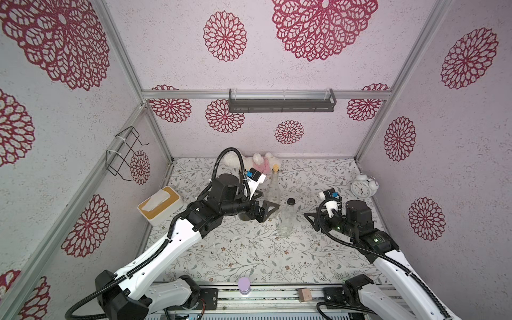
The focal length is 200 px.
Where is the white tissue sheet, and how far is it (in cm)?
(159, 197), 98.9 cm
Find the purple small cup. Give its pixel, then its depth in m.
(244, 283), 0.706 m
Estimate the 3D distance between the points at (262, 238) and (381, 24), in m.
0.98
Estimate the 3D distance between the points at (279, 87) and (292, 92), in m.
0.07
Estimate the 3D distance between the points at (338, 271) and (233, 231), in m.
0.48
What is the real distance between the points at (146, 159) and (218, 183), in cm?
71.4
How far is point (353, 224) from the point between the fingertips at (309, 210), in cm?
19.9
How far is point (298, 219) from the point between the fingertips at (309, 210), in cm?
22.4
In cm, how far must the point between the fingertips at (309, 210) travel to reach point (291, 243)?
22.7
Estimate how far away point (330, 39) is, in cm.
79.0
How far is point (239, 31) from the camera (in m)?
0.77
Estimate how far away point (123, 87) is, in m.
0.85
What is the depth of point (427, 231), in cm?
78.7
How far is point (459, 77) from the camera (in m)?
0.66
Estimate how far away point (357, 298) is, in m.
0.66
